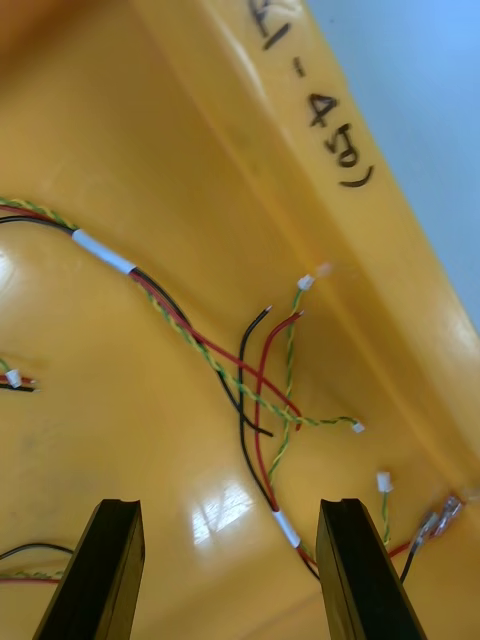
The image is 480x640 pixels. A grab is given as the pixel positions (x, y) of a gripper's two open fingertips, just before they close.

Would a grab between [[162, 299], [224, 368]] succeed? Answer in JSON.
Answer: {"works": false, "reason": "slips"}

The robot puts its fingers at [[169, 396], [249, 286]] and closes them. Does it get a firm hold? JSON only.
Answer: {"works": true}

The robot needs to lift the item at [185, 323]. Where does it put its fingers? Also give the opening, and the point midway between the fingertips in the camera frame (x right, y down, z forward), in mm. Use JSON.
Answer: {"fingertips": [[183, 373], [236, 313]], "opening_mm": 33, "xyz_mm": [-9, 10, 156]}

